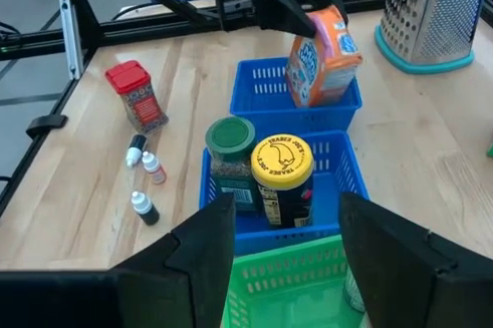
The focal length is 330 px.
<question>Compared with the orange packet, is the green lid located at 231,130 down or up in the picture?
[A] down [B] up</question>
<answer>[A] down</answer>
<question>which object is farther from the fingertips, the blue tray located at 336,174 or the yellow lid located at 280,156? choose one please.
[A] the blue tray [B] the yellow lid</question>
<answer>[A] the blue tray</answer>
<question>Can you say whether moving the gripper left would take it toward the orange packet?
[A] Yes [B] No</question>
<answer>[B] No</answer>
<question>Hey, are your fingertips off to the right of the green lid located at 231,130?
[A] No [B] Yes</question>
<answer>[B] Yes</answer>
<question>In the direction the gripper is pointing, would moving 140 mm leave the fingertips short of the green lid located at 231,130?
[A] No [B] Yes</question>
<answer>[B] Yes</answer>
